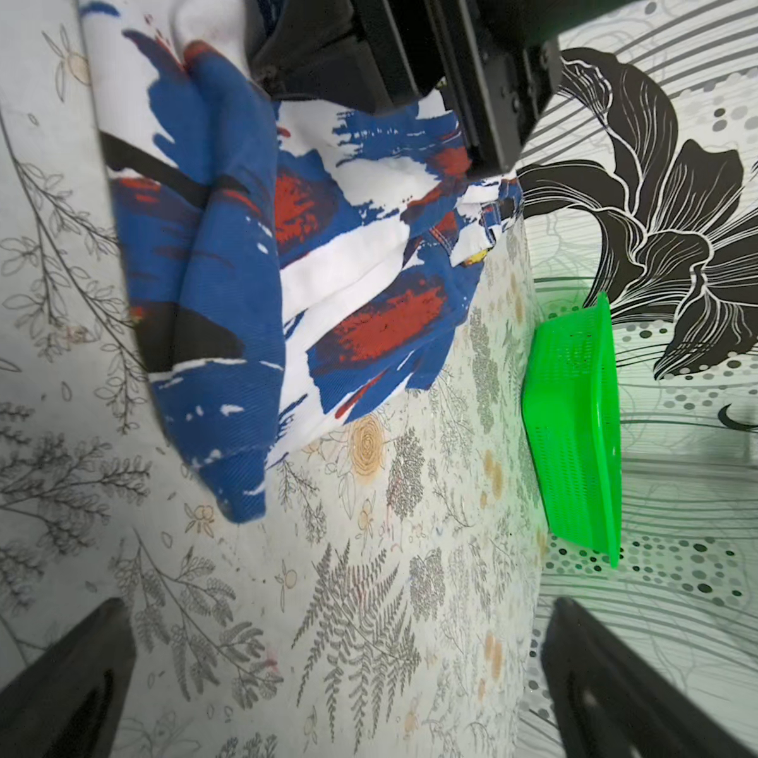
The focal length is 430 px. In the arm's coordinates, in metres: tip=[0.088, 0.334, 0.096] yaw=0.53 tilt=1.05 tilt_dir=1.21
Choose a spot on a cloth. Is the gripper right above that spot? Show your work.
Cloth: pixel (308, 227)
Going straight down, the gripper lands at: (136, 550)
Error right in the image ≈ 0.060 m
Error up in the image ≈ 0.126 m
Image right, in the arm's axes = (cos(yaw), sin(yaw)) = (cos(0.53), sin(0.53)) = (0.863, 0.506)
Image up, in the arm's axes = (-sin(yaw), cos(yaw)) = (-0.506, 0.863)
Move = error right * image right + error up * image up = 0.060 * (0.863, 0.506) + 0.126 * (-0.506, 0.863) = (-0.012, 0.139) m
New position = tip + move = (0.088, 0.334) + (-0.012, 0.139) = (0.076, 0.473) m
Distance to move = sqrt((-0.012)^2 + 0.139^2) = 0.140 m
Lined up (within 0.02 m)? 0.140 >= 0.02, so no
